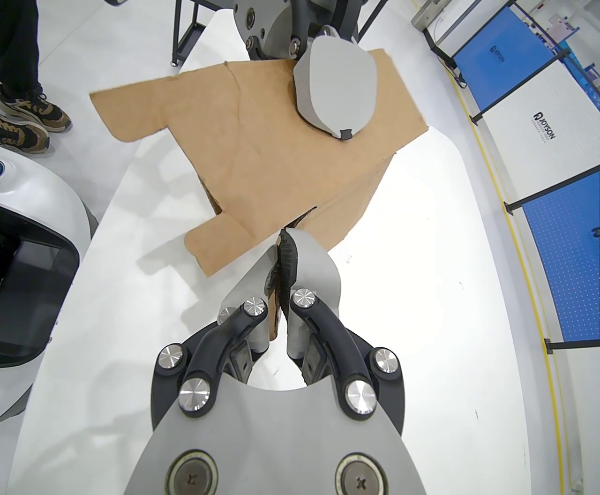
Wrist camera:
The distance from the camera to the flat cardboard carton at pixel column 262, row 155 is 12.0 cm.
The nearer to the camera, of pixel column 57, row 401 and pixel column 439, row 175, is pixel column 57, row 401.
The distance from the camera to pixel column 393, row 341 exceeds that to pixel column 239, row 272 by 4.1 cm.
Comparing pixel column 185, row 131 with pixel column 422, row 85, the object at greater depth is pixel column 422, row 85.
